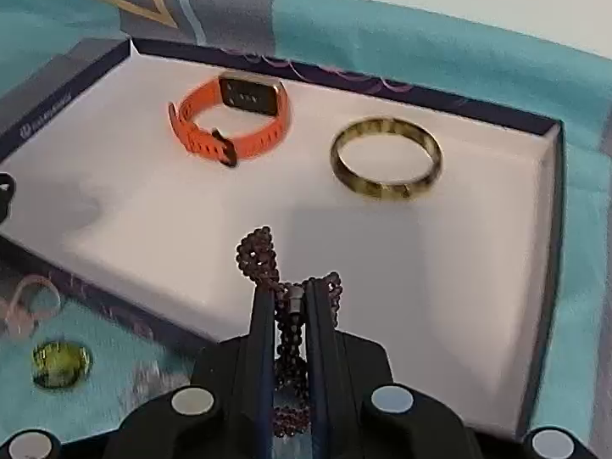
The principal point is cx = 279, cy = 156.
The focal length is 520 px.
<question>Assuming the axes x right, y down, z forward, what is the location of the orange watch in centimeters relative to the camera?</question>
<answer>(-3.1, -5.1, 31.7)</answer>
